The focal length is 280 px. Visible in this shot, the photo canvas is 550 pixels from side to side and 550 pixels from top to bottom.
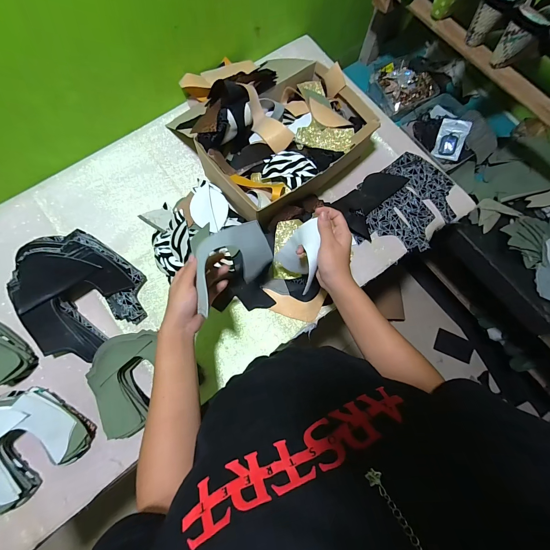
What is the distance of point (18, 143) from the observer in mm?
539

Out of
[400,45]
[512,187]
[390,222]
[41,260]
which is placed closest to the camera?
[41,260]

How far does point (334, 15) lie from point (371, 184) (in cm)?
49.2

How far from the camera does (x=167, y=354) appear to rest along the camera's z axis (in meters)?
0.361

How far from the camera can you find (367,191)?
0.625m

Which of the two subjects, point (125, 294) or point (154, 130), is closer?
point (125, 294)

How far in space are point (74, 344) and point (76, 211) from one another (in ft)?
0.930

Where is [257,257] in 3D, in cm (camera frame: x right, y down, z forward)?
(-2.8, -2.7, 43.3)

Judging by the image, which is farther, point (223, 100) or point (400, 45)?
point (400, 45)

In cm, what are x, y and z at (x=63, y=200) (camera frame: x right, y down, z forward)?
(-45.4, -16.0, 59.8)

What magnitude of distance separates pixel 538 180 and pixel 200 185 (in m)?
0.847

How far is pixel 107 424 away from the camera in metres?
0.474

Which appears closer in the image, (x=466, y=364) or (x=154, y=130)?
(x=154, y=130)

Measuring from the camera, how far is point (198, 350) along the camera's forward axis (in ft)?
1.755

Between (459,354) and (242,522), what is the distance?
4.739ft

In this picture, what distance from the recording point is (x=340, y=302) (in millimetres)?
398

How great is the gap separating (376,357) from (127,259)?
50.0 centimetres

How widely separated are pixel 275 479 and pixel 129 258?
0.521 metres

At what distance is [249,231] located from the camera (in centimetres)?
40.2

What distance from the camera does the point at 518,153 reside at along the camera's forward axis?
739mm

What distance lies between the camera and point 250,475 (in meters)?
0.176

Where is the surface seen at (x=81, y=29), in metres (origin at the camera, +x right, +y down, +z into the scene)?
(-0.325, -0.412, 0.467)

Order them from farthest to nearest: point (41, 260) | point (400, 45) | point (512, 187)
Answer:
point (400, 45)
point (512, 187)
point (41, 260)
